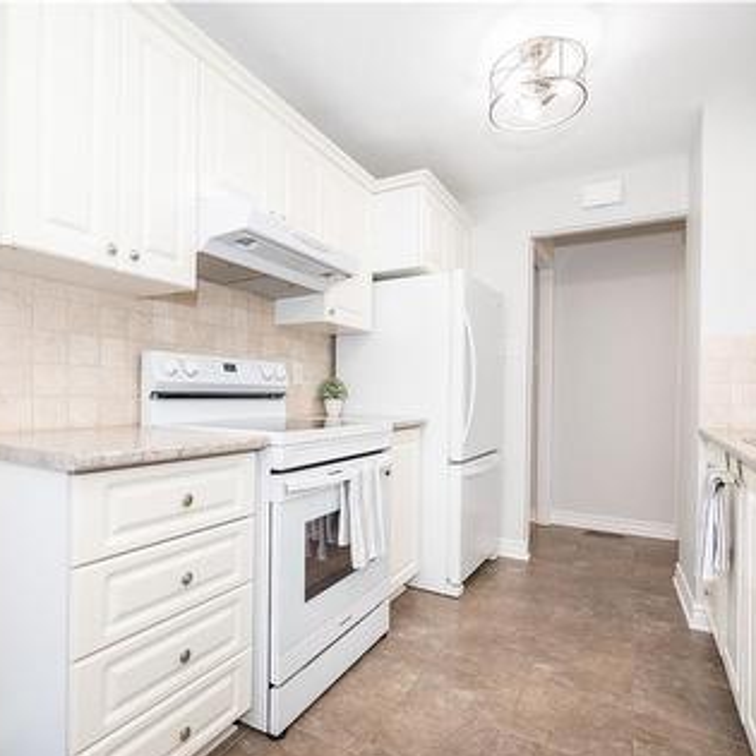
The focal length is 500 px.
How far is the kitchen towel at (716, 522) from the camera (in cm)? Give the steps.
Endpoints: (714, 470), (709, 588)
True size ≈ 39.3 cm
Size in pixels = √((714 − 709)² + (588 − 470)²) = 118 px
Depth = focal length × true size ÷ size in pixels = 500 × 39.3 ÷ 118 = 166.5 cm
